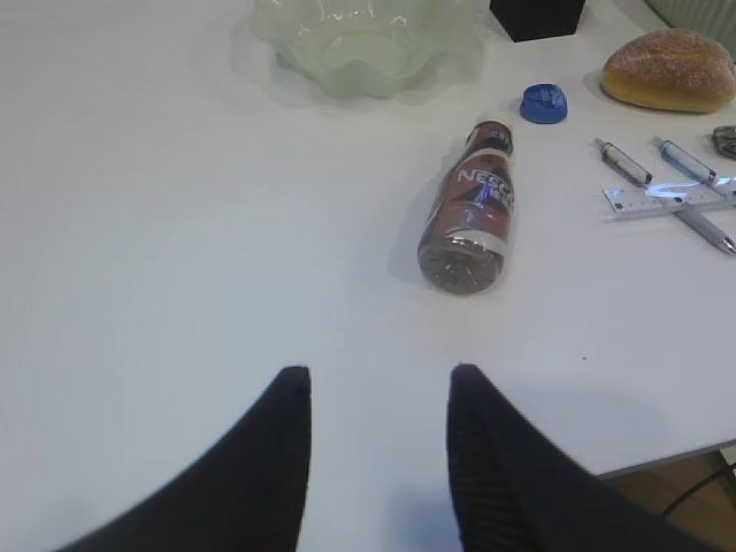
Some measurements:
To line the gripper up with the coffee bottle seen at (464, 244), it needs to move 5.7 cm right.
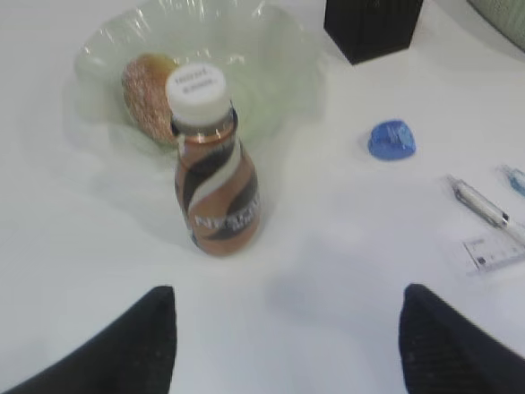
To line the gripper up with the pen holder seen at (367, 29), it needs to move 8.4 cm right.
